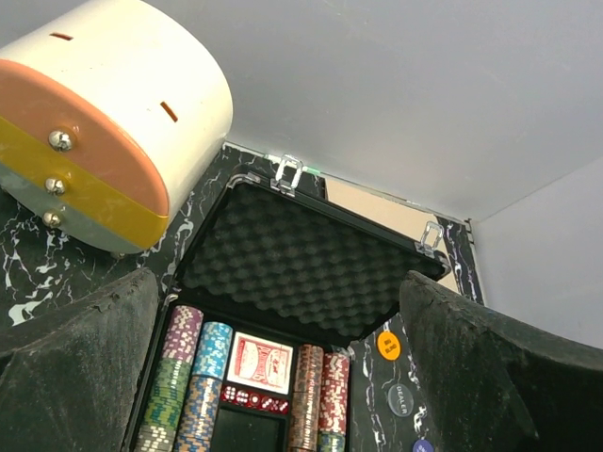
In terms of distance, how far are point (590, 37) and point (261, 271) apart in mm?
579

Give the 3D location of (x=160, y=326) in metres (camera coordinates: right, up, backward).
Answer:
(-0.176, -0.126, -0.500)

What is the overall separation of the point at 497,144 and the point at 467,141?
0.061 meters

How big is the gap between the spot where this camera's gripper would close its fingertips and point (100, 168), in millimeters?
298

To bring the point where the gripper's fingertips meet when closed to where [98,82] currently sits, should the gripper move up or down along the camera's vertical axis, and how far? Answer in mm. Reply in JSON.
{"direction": "up", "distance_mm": 143}

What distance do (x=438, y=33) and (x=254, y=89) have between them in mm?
286

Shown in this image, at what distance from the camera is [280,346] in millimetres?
577

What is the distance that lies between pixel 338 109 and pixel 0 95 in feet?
1.626

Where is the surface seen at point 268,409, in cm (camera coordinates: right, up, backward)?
(-4.4, -23.9, -52.7)

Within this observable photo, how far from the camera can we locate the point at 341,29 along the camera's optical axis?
1.889 ft

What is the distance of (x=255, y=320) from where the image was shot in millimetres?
558

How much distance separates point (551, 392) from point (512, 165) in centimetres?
88.0

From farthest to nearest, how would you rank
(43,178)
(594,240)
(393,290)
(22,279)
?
(594,240) → (393,290) → (22,279) → (43,178)

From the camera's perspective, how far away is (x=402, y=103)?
2.284ft

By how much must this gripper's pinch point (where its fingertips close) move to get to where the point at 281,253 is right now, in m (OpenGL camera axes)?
(-0.016, -0.015, -0.350)

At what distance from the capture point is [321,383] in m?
0.570

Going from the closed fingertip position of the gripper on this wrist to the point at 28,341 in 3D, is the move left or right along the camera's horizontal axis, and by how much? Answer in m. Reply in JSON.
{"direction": "left", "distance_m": 0.045}

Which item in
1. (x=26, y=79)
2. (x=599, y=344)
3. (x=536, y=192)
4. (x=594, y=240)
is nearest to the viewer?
(x=26, y=79)

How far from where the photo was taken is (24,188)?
44.3 centimetres

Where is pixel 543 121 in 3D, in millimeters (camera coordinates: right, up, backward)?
(430, 187, -740)

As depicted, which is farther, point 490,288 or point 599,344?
point 490,288

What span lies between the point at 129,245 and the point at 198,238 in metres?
0.082

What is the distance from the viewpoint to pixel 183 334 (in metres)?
0.490

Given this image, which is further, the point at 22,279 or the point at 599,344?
the point at 599,344

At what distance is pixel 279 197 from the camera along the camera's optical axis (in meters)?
0.430

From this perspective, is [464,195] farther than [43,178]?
Yes

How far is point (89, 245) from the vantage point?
52.4 centimetres
